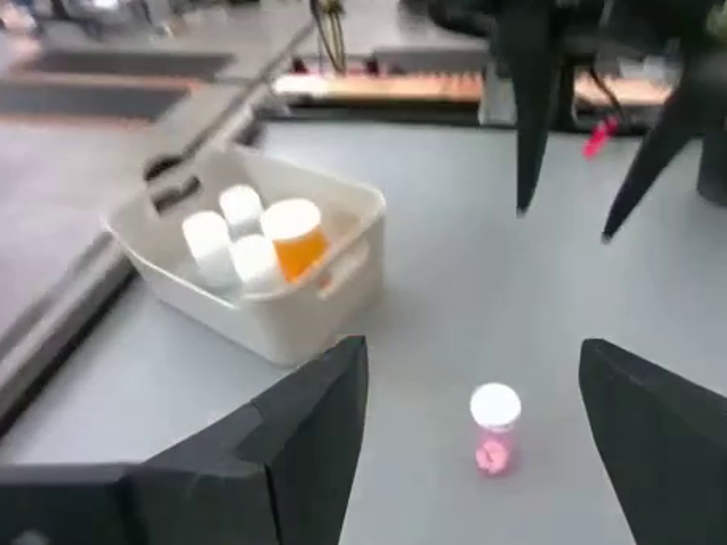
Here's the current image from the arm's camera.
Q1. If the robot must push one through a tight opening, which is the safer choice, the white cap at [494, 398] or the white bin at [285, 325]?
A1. the white cap

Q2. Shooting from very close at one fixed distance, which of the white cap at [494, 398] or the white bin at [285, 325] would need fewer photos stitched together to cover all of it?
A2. the white cap

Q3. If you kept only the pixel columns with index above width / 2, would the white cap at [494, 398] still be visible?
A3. yes

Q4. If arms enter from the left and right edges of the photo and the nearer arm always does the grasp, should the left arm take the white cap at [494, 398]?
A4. no

